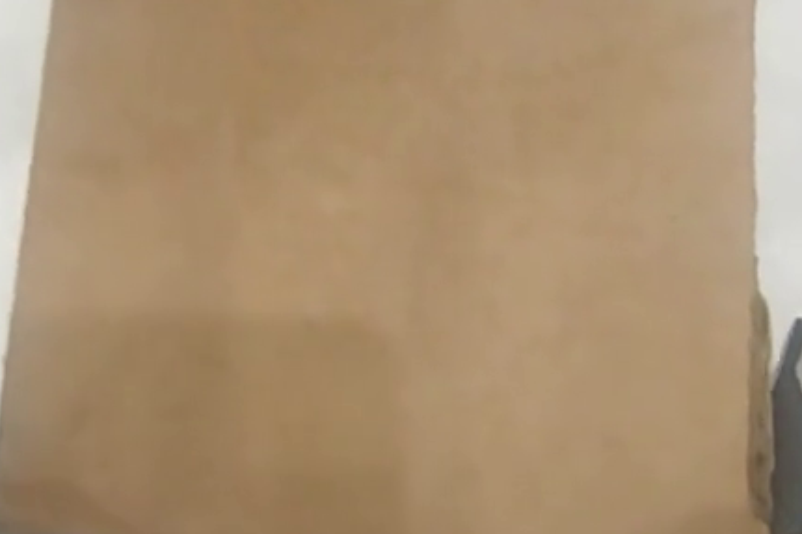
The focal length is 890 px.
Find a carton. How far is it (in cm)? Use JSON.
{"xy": [382, 211], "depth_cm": 9.9}
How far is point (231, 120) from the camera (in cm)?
9.9
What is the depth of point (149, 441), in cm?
9.3
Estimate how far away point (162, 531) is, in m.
0.093
